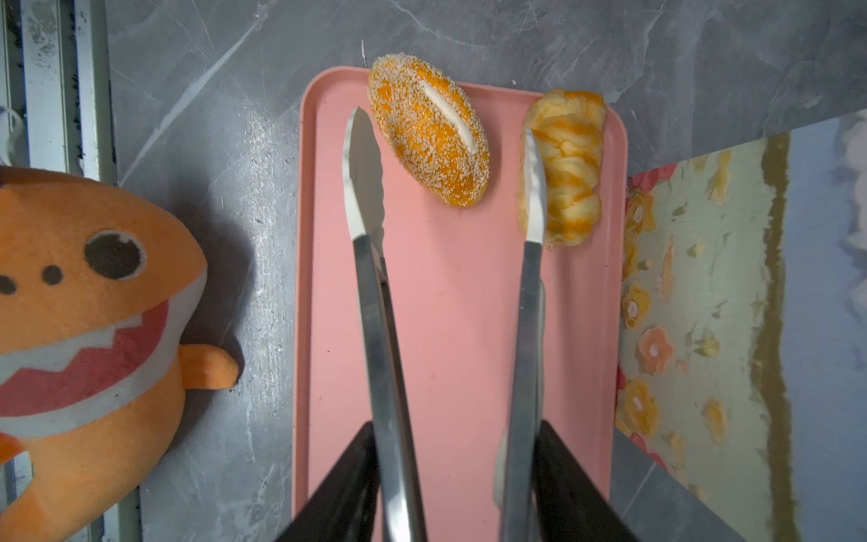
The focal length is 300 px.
- Would a gripper entering from the left border of the photo reach the striped pastry sooner than one entering from the right border?
= no
- If columns are counted from the image's left edge, is the sesame roll's column number minus the striped pastry's positive or negative?
= negative
